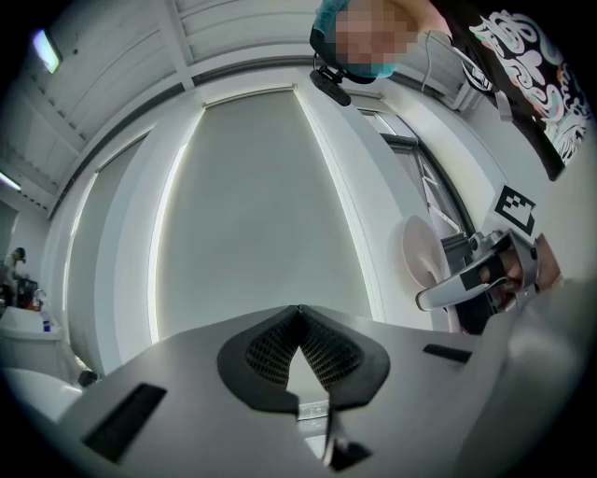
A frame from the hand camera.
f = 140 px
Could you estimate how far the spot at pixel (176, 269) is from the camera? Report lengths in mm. About 438 mm.
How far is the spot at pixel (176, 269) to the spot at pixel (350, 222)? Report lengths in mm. About 679 mm.
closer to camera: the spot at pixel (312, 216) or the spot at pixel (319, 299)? The spot at pixel (319, 299).
